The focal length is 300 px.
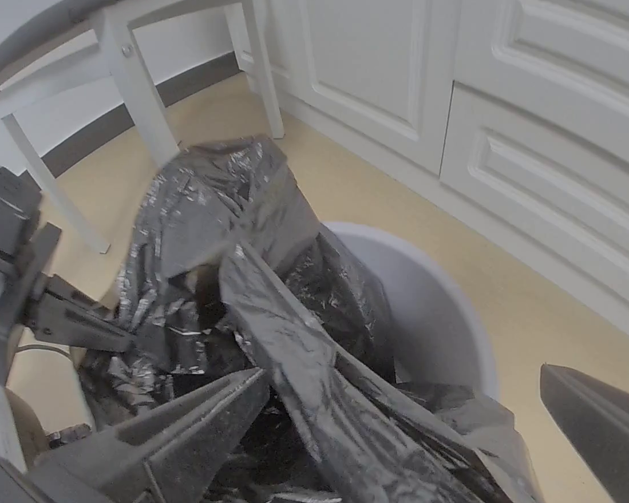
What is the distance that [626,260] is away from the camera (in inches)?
9.32

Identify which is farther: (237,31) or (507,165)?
(237,31)

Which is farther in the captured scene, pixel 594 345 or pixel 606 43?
pixel 594 345

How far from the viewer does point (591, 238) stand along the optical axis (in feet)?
0.885

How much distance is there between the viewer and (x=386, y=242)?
21.5cm

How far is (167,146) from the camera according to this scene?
1.170ft

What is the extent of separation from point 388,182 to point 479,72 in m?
0.321

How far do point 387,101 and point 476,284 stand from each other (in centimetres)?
33.7

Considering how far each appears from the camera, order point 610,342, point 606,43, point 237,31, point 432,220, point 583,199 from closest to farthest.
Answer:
point 606,43, point 583,199, point 610,342, point 432,220, point 237,31

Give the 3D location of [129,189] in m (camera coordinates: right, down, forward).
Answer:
(-0.496, -0.151, 0.745)

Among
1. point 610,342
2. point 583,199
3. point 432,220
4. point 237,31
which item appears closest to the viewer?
point 583,199

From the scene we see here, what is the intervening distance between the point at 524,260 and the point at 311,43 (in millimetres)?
574

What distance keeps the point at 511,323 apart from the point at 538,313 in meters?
0.050

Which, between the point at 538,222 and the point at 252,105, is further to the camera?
the point at 252,105

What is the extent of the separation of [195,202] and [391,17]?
36.7 cm

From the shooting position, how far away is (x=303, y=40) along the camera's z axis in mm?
526

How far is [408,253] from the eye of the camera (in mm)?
206

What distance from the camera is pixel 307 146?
70.4cm

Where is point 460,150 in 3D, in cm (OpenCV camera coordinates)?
(20.8, -14.7, 37.8)

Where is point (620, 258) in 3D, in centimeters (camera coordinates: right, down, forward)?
(37.7, 1.9, 24.5)

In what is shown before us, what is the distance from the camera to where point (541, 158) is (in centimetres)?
27.2

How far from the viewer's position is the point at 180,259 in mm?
173

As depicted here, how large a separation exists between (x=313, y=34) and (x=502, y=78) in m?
0.394
